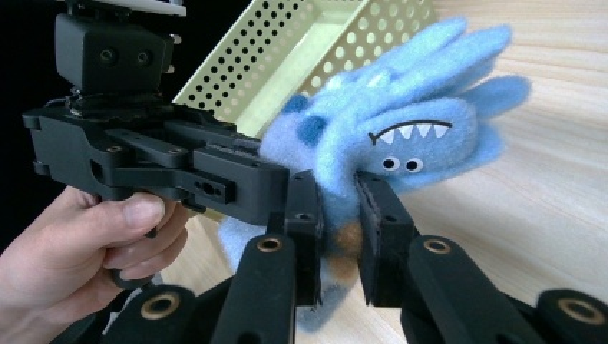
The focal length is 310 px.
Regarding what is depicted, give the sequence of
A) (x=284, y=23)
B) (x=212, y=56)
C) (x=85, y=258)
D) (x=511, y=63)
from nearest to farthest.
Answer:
(x=85, y=258)
(x=511, y=63)
(x=212, y=56)
(x=284, y=23)

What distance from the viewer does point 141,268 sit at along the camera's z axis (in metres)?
0.185

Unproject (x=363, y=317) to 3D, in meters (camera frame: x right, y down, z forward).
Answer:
(0.040, 0.098, 0.208)

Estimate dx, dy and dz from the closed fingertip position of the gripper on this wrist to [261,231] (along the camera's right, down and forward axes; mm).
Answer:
(-26, 18, 14)

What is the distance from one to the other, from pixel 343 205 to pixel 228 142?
0.265 feet

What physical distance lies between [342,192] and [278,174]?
0.031 meters

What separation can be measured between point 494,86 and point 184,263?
1.175 ft

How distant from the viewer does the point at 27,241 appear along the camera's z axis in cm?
15.5

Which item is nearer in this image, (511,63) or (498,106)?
(498,106)

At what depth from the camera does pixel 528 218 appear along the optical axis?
17.9 centimetres

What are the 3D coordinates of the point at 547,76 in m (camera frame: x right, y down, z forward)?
(0.166, -0.065, 0.211)

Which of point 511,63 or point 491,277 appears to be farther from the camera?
point 511,63

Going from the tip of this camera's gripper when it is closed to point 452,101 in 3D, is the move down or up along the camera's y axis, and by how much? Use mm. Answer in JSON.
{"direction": "up", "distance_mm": 26}

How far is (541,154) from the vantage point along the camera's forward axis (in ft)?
0.626

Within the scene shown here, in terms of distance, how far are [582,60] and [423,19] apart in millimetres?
128

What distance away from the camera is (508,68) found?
0.231m

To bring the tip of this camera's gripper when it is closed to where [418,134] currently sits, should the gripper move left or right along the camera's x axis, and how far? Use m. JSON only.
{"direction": "right", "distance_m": 0.023}

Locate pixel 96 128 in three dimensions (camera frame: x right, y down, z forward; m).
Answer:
(-0.091, -0.019, 0.136)

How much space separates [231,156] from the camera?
0.119 m

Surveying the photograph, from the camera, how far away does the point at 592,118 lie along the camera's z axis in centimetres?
18.4

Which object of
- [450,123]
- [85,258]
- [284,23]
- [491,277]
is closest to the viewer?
[450,123]

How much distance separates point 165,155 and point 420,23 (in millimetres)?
263

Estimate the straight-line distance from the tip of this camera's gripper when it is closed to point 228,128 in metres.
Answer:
0.084

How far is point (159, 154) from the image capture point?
124 millimetres

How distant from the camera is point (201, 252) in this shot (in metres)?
0.349

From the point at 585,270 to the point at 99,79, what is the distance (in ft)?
0.852

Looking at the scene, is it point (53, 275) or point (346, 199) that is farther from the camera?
point (53, 275)
